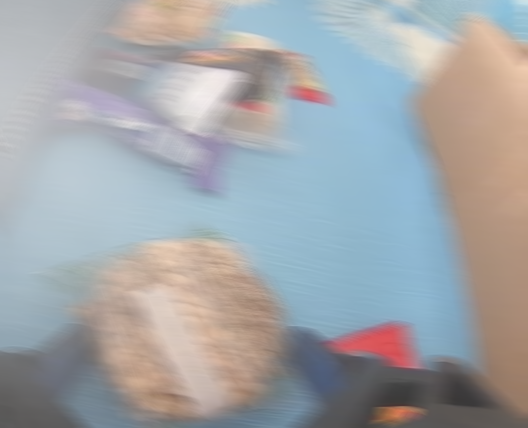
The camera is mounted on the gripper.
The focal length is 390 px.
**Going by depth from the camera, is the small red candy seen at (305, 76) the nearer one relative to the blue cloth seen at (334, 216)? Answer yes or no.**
No.

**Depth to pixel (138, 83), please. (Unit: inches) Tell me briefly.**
Maybe 8.1 inches.

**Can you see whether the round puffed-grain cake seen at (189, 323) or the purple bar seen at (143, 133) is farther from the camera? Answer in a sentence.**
My answer is the purple bar.

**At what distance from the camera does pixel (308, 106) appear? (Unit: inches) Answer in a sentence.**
It's roughly 12.1 inches from the lens.

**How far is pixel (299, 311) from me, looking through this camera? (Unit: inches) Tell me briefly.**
Maybe 7.7 inches.

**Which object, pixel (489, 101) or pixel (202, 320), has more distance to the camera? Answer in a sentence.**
I think pixel (489, 101).

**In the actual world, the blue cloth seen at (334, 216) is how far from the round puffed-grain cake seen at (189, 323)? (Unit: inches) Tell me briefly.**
Just about 5.6 inches.

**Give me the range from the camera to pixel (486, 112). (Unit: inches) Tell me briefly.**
Somewhere near 10.4 inches.

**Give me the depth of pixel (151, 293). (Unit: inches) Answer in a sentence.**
The depth is 5.1 inches.

